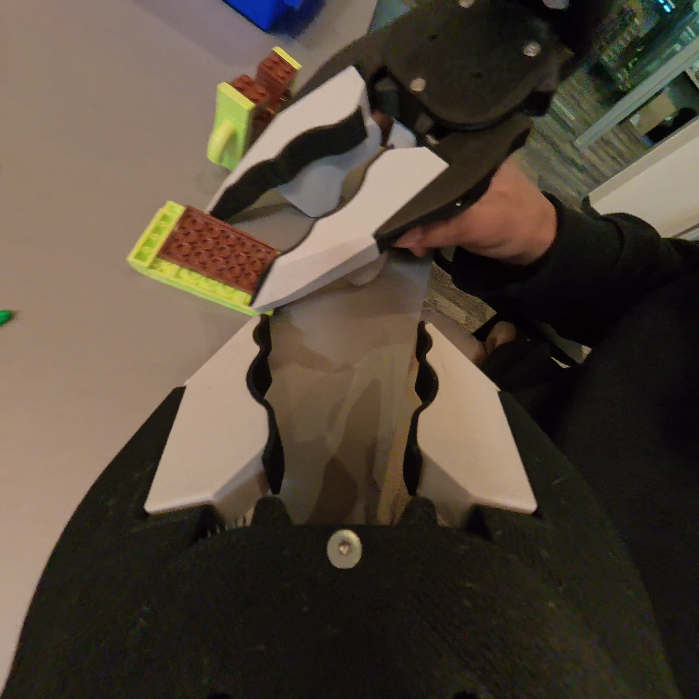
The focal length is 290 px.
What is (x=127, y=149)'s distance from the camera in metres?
0.15

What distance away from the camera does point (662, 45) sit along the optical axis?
10.962ft

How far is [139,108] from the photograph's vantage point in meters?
0.16

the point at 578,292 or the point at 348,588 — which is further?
the point at 578,292

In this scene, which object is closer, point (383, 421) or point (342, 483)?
point (342, 483)

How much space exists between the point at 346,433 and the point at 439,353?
0.241 ft

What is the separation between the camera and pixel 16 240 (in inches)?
4.71

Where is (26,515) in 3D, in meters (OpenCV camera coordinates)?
(-0.106, 0.054, 0.096)

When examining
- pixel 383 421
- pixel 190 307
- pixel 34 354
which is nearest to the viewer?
pixel 34 354

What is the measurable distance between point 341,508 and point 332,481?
1.3 centimetres

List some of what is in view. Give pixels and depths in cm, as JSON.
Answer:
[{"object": "blue bin", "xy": [264, 11], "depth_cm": 22.3}, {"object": "white panel", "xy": [650, 193], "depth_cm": 209.9}]

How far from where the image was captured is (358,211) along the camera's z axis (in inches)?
4.83

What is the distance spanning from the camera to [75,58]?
0.515ft

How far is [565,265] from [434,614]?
0.23 m

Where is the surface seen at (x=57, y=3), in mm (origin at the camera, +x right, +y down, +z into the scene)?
(-162, -192, 162)

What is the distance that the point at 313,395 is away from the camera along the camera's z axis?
0.15 m

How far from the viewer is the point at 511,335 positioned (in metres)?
0.29

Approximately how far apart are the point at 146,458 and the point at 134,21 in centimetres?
26.9
